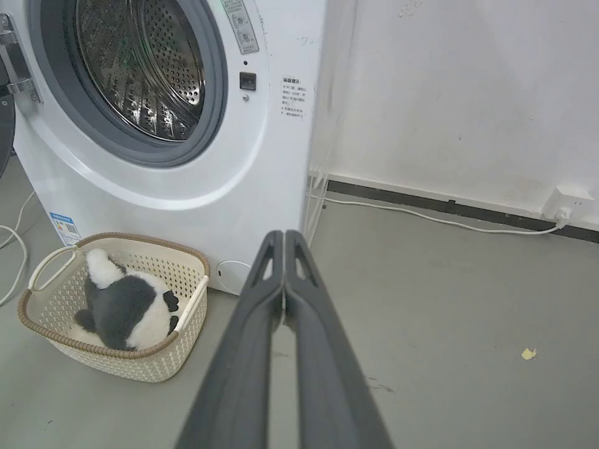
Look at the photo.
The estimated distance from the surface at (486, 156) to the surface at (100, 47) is 96 centimetres.
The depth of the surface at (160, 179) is 54 centimetres.
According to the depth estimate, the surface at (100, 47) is 50 centimetres from the camera.
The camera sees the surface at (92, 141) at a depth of 53 centimetres.
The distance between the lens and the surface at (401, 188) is 100 centimetres.
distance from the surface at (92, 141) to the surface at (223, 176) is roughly 27 centimetres
